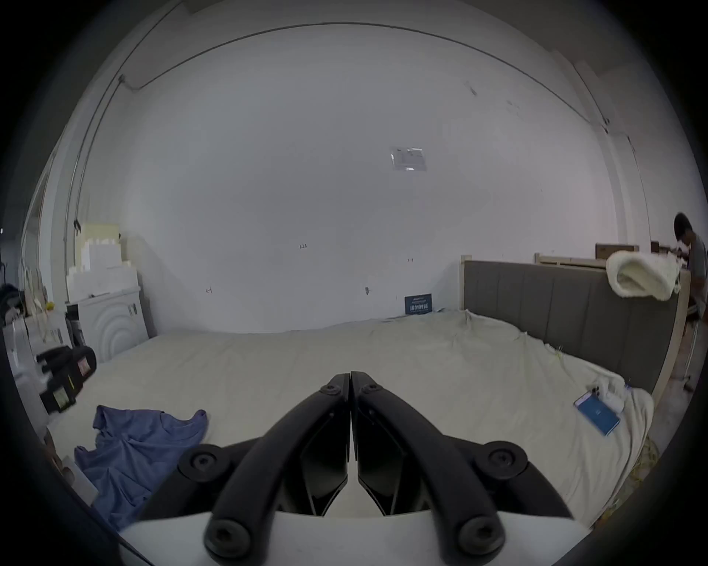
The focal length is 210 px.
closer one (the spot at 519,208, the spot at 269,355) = spot at 269,355
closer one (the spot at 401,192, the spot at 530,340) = spot at 530,340
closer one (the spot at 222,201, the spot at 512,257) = spot at 222,201
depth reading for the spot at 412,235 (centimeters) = 118.8
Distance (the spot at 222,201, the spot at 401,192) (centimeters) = 109.1
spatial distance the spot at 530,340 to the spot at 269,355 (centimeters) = 102.4
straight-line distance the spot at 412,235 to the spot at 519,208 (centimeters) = 98.9
